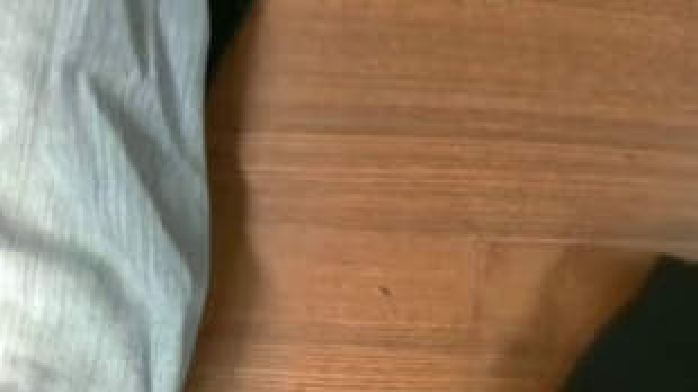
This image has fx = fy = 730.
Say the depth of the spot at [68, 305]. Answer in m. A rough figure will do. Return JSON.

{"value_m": 0.27}

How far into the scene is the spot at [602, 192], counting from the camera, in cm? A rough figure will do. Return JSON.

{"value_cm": 33}

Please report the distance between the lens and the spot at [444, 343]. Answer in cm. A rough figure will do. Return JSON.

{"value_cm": 32}

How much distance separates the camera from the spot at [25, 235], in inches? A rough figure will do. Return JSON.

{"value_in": 11}

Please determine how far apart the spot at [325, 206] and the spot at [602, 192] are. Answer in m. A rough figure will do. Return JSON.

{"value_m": 0.13}

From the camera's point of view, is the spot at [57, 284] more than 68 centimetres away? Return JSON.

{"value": false}

